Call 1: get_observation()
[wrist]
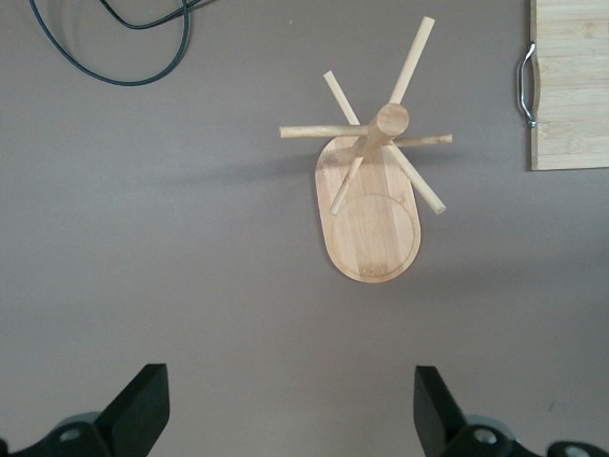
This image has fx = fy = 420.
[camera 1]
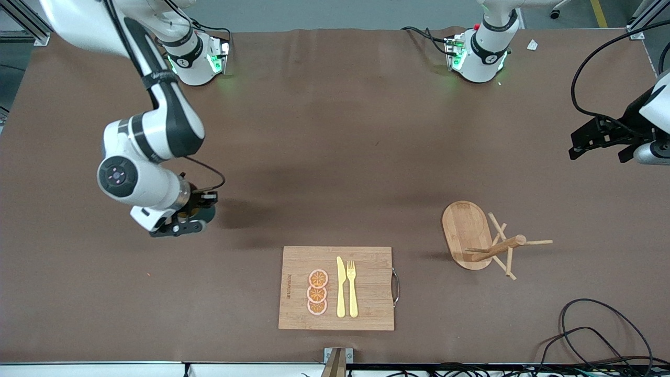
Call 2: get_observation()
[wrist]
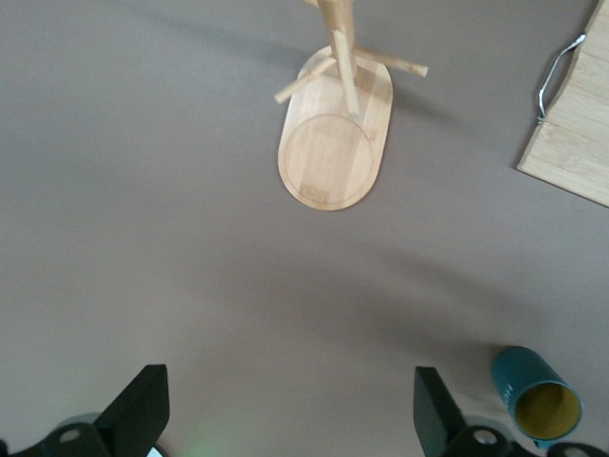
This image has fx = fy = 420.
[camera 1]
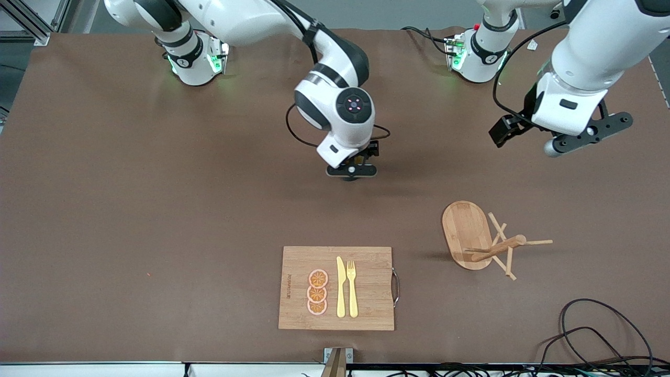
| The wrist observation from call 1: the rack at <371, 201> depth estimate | 23.4 inches. |
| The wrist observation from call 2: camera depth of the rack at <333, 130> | 22.0 inches. |
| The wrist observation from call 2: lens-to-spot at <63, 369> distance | 27.1 inches. |
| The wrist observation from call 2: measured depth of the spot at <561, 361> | 22.7 inches. |
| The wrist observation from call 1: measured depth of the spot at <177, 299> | 24.5 inches. |
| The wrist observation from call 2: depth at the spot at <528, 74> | 20.7 inches. |
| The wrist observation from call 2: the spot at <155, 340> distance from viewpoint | 25.9 inches. |
